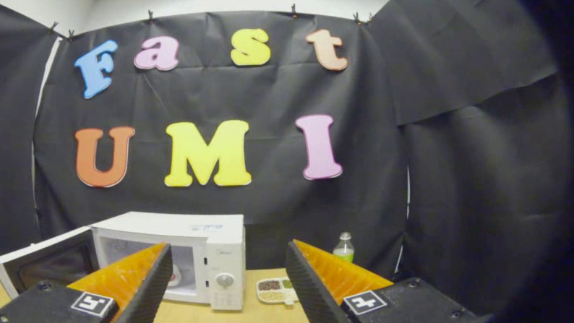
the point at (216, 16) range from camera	77 centimetres.
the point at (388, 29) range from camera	91 centimetres.
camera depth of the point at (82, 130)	60 centimetres.
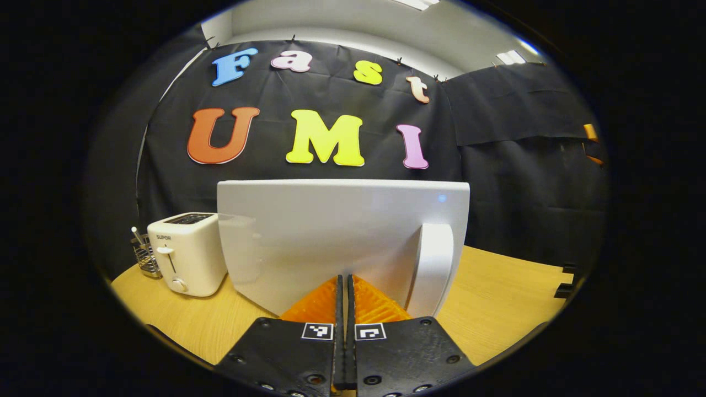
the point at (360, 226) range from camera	14 centimetres.
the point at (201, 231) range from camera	22 centimetres.
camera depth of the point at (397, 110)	85 centimetres.
